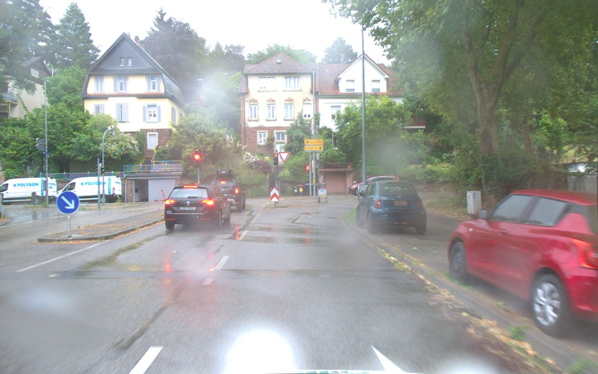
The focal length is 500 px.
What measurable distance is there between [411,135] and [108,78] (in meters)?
35.7

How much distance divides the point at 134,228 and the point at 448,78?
18.0 metres

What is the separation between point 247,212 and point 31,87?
1371 centimetres

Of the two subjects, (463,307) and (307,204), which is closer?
(463,307)

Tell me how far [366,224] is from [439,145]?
40686 millimetres

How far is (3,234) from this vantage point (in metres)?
12.8

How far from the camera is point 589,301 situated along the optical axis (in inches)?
187

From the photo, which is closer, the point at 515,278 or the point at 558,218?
the point at 558,218

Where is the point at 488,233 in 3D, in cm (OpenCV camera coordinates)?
(249, 63, 677)

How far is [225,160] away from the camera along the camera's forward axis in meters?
53.5

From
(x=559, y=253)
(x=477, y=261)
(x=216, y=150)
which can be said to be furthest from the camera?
(x=216, y=150)

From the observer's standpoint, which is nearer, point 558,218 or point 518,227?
point 558,218

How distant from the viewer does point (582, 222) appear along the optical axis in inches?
198

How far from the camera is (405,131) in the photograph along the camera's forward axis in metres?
54.2

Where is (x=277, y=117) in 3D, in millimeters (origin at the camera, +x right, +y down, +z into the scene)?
(-3160, -7482, 59373)

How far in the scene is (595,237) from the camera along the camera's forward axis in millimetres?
4851

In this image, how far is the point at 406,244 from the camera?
38.9ft

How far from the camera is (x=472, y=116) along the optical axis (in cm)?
2823

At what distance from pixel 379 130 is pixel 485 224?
45.9m

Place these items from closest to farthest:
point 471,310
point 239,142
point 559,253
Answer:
point 559,253, point 471,310, point 239,142

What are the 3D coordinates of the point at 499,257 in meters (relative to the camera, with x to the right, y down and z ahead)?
(2.54, 0.91, 6.54)

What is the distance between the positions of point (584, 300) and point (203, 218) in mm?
12250

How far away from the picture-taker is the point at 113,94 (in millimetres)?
58342
